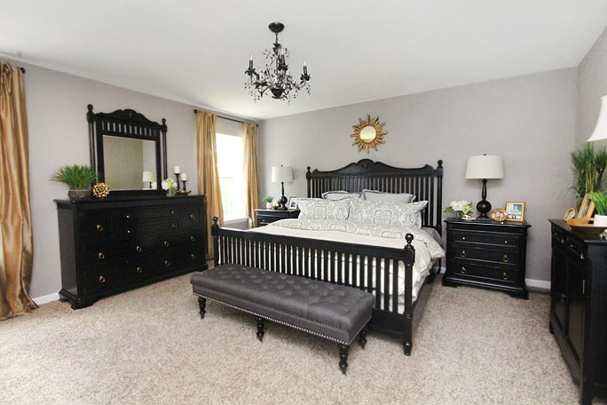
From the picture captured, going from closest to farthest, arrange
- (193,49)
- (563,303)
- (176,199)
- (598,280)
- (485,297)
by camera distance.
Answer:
(598,280) < (563,303) < (193,49) < (485,297) < (176,199)

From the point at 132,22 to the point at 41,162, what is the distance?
1.97m

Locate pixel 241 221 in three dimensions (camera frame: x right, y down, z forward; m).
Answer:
(-1.17, 0.36, 5.57)

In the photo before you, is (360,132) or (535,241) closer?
(535,241)

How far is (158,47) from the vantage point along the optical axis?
275 cm

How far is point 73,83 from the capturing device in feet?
11.1

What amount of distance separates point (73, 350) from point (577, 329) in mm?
3559

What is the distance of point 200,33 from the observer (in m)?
2.50

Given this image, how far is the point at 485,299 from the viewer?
10.6 ft

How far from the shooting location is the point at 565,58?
3.04 meters

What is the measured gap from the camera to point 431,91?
4078 millimetres

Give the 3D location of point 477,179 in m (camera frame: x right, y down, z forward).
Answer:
(2.29, -0.30, 3.88)

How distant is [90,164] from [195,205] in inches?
52.5

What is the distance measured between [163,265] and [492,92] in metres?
4.78

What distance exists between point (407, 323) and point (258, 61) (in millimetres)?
2821

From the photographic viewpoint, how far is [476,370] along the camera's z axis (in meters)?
2.03

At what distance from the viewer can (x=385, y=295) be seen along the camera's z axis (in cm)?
233

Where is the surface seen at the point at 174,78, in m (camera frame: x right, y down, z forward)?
(-1.56, -1.49, 3.56)

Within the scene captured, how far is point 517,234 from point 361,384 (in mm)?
2563

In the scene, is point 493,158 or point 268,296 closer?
point 268,296

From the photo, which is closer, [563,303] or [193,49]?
[563,303]

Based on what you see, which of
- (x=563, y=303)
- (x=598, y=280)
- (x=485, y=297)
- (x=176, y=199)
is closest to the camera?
(x=598, y=280)

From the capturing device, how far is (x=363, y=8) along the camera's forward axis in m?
2.15
